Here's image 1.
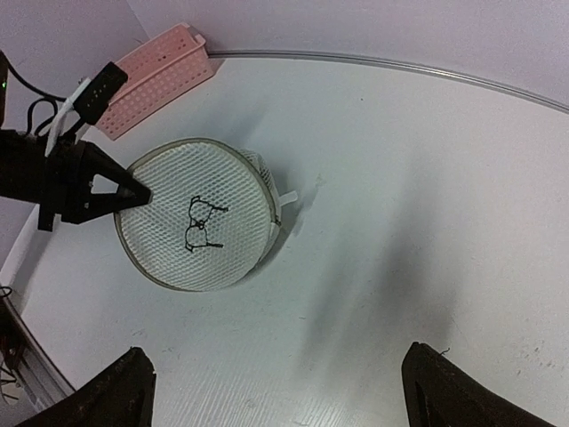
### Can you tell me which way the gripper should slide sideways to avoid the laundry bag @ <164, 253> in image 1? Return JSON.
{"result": "right"}

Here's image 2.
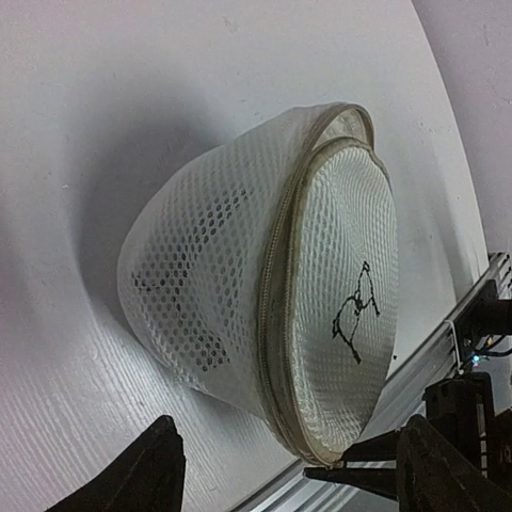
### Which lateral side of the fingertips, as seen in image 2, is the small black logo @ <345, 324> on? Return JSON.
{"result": "right"}

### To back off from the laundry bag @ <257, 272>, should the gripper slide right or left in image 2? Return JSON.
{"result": "right"}

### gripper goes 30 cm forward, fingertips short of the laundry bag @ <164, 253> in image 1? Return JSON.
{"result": false}

